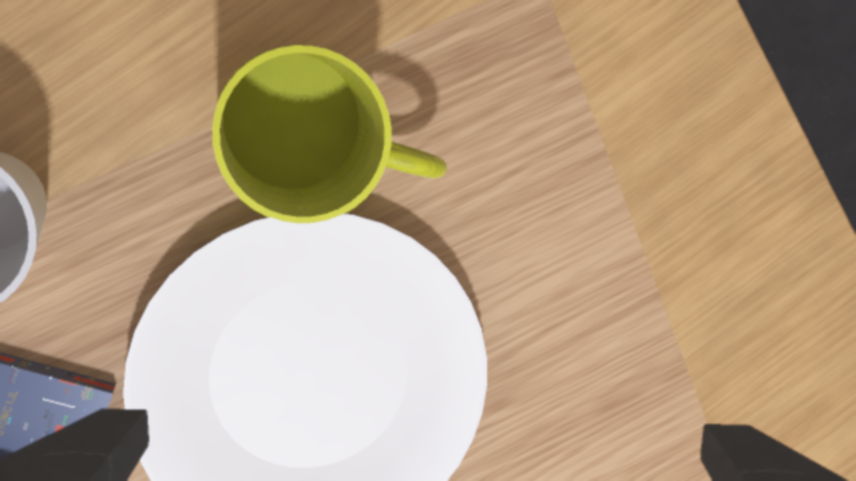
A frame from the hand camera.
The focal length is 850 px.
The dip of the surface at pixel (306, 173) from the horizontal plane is 0°.
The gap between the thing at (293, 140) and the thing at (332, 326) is 7 millimetres.
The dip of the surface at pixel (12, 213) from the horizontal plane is 0°.
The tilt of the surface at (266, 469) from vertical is 68°.
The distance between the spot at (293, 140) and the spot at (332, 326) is 106 millimetres.
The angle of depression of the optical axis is 73°.
